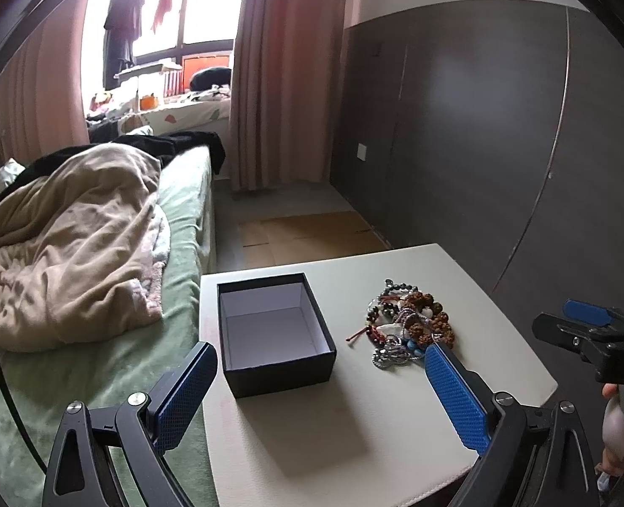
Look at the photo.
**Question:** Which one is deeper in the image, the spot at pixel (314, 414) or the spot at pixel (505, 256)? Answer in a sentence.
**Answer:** It's the spot at pixel (505, 256).

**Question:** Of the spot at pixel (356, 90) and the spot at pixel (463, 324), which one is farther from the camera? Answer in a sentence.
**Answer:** The spot at pixel (356, 90) lies farther out.

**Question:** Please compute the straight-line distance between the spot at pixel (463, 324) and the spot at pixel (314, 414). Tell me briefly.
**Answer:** About 242mm.

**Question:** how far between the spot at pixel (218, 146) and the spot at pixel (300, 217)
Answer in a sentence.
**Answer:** I'd say 589mm.

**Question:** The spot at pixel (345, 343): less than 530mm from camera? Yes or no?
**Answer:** Yes.

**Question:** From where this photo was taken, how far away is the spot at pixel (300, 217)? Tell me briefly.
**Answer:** 1428mm or so.

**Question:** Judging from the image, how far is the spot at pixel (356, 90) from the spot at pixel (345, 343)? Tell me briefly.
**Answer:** approx 1443mm

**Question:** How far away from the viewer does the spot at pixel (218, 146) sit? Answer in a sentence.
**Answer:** The camera is 1162mm from the spot at pixel (218, 146).

